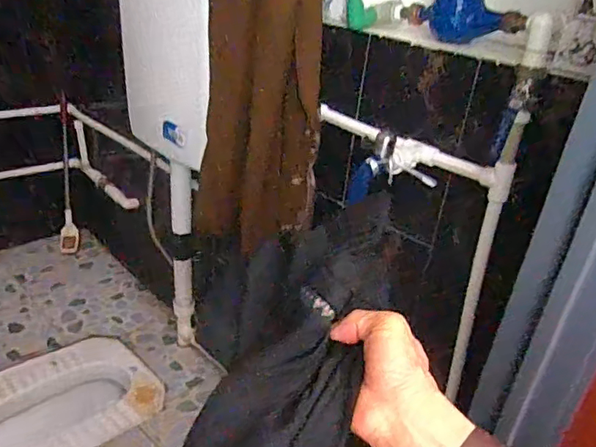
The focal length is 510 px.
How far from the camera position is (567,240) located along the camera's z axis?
39.8cm

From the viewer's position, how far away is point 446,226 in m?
0.79

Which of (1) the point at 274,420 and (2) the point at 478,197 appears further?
(1) the point at 274,420

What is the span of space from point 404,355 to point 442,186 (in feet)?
1.61

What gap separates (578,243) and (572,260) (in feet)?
0.05

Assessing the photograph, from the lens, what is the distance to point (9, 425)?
1152 mm

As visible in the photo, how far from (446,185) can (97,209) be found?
1282 millimetres

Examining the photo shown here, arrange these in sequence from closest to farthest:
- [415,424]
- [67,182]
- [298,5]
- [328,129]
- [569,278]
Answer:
[415,424], [569,278], [298,5], [328,129], [67,182]

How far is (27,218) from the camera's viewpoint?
65.05 inches

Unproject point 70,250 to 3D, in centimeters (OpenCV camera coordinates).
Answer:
(-73.2, 9.6, 169.2)

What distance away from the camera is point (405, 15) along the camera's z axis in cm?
80.8

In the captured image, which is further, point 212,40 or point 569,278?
point 212,40

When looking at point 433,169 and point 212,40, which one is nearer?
point 433,169

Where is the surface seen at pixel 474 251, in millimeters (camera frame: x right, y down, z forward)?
(271, 45, 758)

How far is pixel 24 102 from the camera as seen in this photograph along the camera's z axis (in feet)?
5.01

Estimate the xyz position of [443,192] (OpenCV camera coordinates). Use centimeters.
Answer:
(22.6, -4.6, 77.3)

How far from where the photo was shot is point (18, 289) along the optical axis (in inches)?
60.06

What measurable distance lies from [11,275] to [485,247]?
1.40 meters

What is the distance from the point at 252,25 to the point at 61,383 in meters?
0.98

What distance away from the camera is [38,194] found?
1653 mm

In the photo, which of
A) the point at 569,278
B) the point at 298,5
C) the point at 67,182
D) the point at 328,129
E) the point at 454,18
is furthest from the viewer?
the point at 67,182

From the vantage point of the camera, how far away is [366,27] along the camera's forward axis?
2.731 ft

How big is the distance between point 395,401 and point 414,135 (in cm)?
56.3
